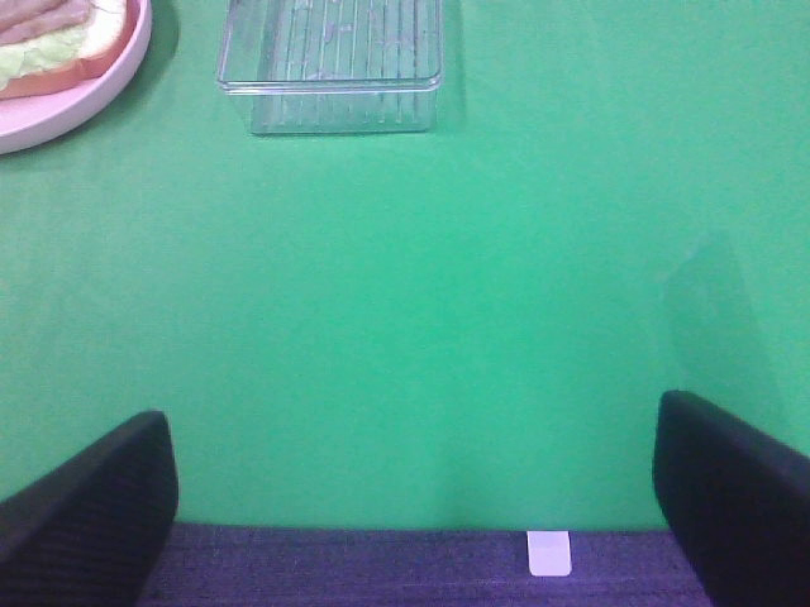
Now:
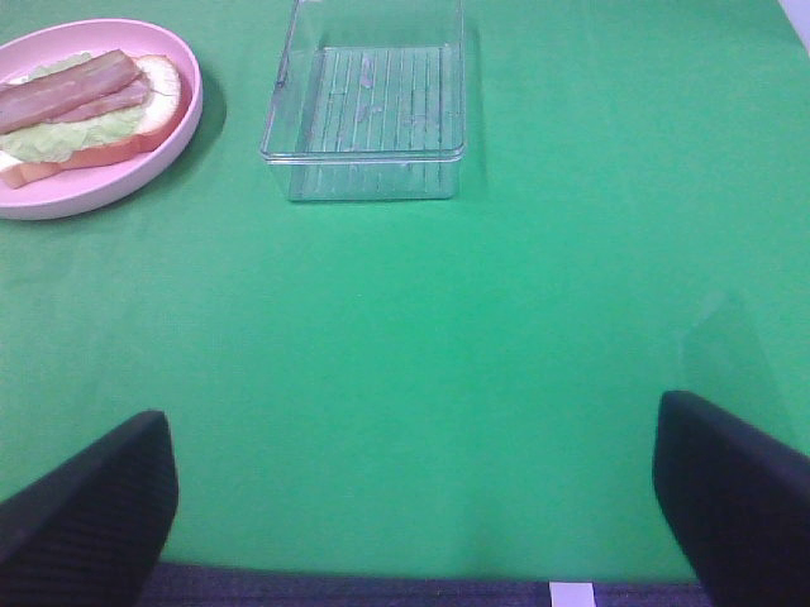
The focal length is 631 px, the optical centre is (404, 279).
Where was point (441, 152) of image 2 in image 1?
[416, 81]
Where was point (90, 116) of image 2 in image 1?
[26, 38]
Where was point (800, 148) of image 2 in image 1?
[796, 73]
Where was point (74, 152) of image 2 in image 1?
[11, 80]
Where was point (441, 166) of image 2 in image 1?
[416, 96]
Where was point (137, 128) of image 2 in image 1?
[80, 51]
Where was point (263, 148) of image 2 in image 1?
[220, 76]
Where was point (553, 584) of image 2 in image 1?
[531, 532]
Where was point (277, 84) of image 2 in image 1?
[233, 1]
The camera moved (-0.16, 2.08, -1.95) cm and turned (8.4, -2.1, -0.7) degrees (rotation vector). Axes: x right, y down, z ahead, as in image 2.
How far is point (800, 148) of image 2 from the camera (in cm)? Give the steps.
Same point in image 1: (796, 73)
Lens distortion: small
With the camera's turn undone = (796, 73) rotated by (-8.4, 2.1, 0.7) degrees = (816, 173)
Shift in y = 173 - 148 = 25 px
Pixels from centre = 173 - 279 = -106 px
Depth = (focal length × move down - pixels from centre × move ahead) / shift = (631 × 2.08 - (-106) × (-1.95)) / 25 = (1312.48 - 206.7) / 25 = 1105.78 / 25 = 44.2 cm
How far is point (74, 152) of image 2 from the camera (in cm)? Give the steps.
Same point in image 1: (11, 80)
Lens distortion: small
With the camera's turn undone = (11, 80) rotated by (-8.4, 2.1, 0.7) degrees = (57, 177)
Shift in y = 177 - 152 = 25 px
Pixels from centre = 177 - 279 = -102 px
Depth = (focal length × move down - pixels from centre × move ahead) / shift = (631 × 2.08 - (-102) × (-1.95)) / 25 = (1312.48 - 198.9) / 25 = 1113.58 / 25 = 44.5 cm
